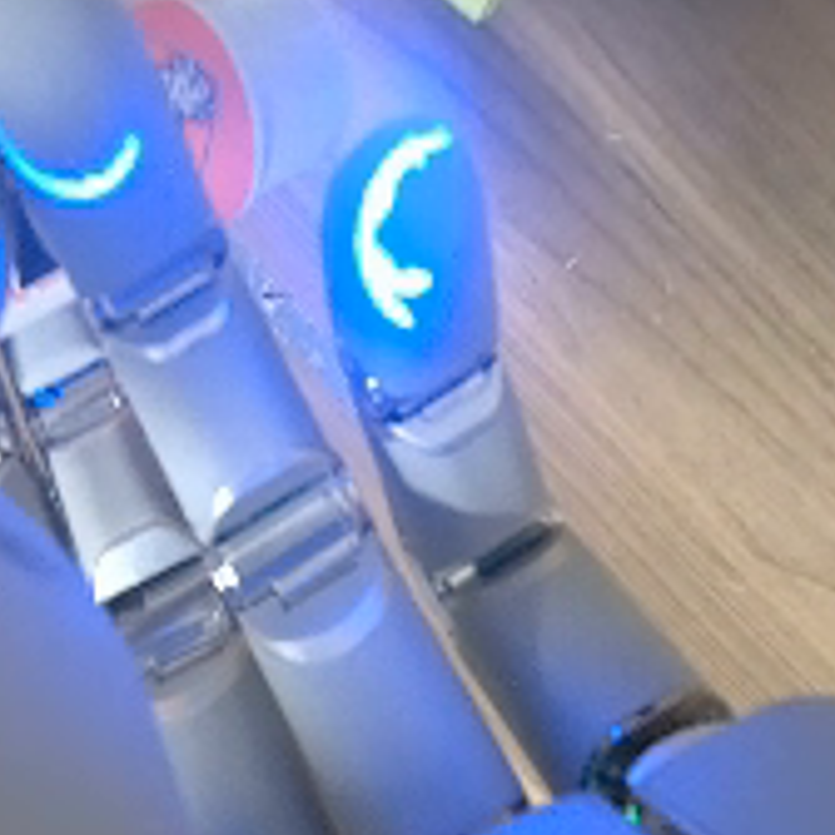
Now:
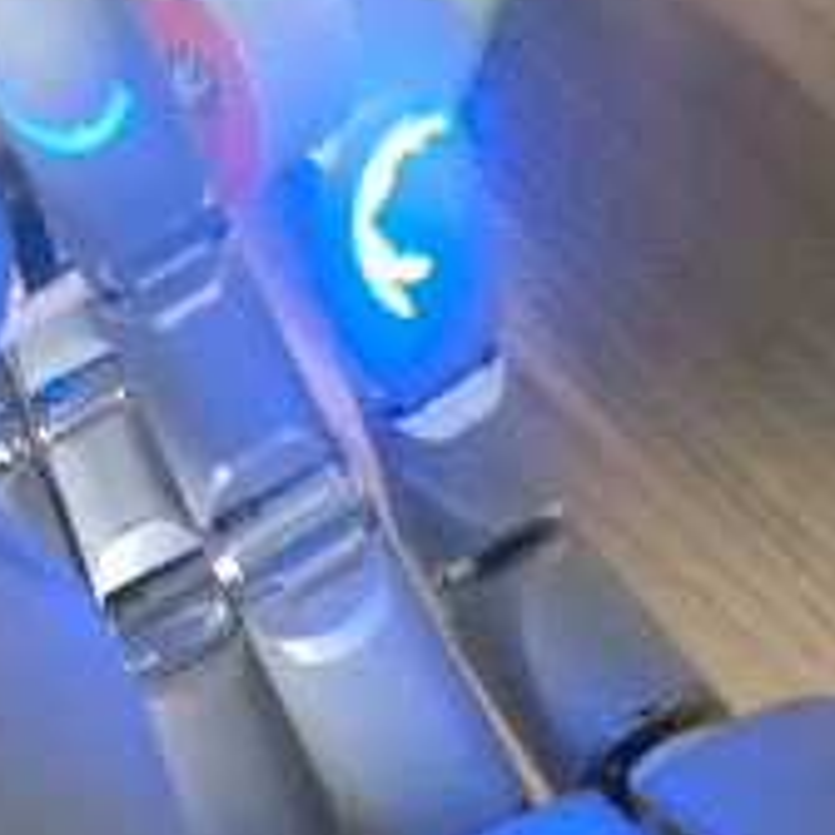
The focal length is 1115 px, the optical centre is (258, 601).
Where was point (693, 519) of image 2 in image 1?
[738, 343]
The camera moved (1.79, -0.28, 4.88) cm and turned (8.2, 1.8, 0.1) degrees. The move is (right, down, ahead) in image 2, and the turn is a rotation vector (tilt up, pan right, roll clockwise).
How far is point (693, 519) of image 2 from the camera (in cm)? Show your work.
Match in image 1: (738, 343)
Lens distortion: small, but non-square pixels can throw off triangulation
Depth ≈ 19.0 cm
